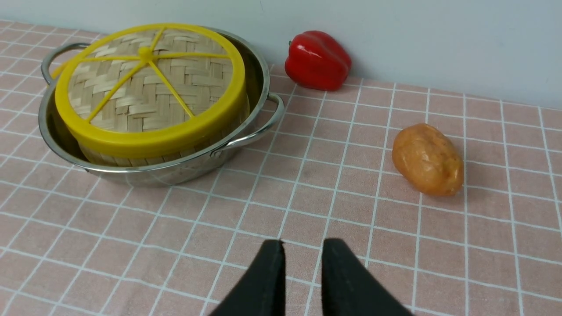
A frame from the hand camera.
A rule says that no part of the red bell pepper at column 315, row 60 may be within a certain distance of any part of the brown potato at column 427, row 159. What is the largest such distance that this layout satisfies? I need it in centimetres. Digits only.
14.4
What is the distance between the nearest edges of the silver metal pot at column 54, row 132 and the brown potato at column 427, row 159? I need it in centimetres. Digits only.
13.1
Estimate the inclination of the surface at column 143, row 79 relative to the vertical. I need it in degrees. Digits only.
81
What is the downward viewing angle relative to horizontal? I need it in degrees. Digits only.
48
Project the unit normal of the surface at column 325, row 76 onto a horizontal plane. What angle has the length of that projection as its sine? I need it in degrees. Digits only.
88
